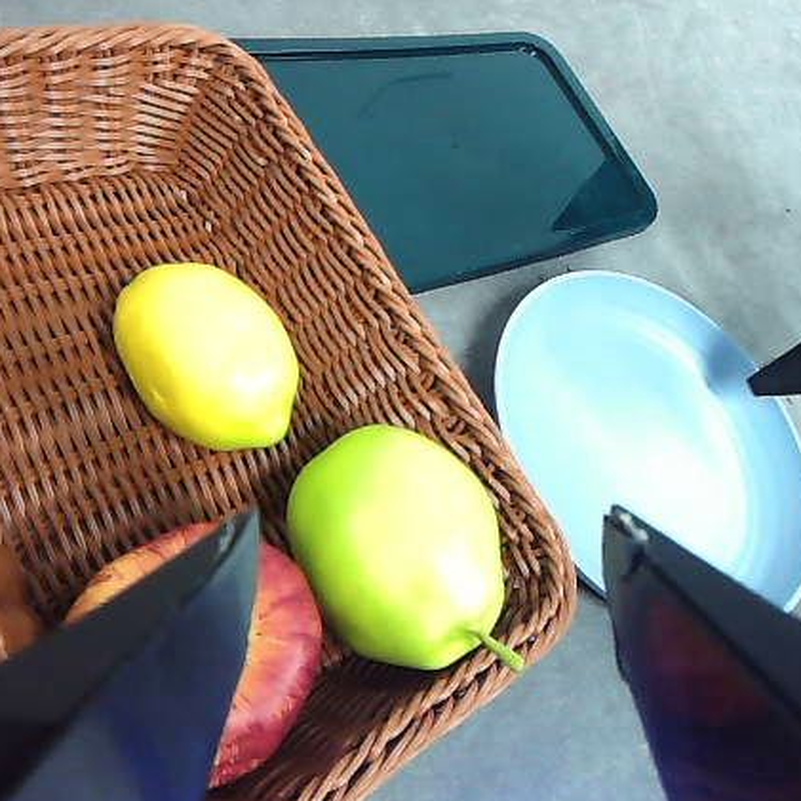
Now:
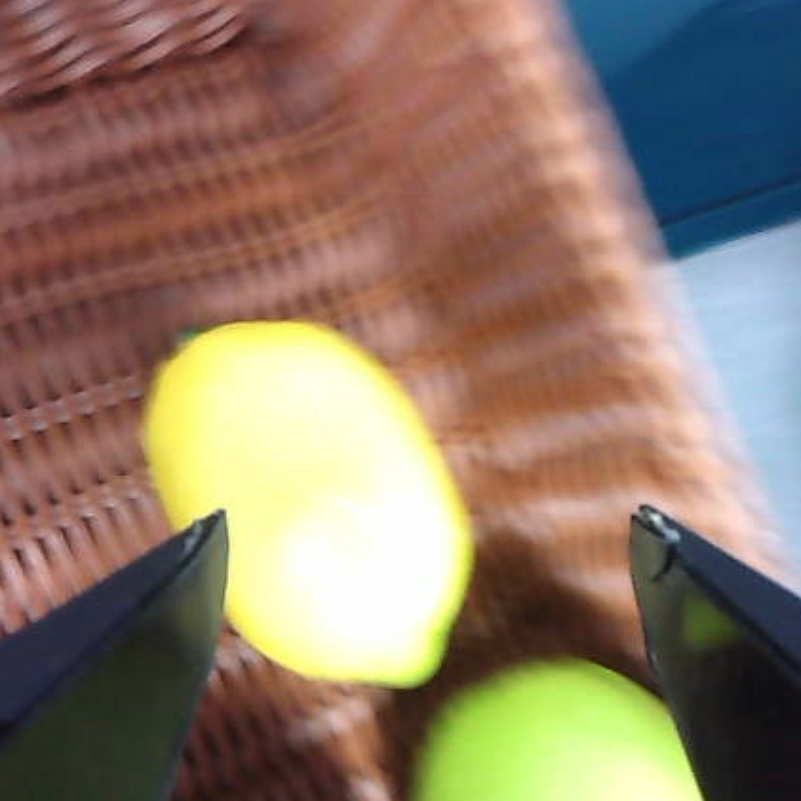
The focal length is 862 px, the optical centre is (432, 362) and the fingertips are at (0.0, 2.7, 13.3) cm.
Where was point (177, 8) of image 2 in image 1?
[93, 155]
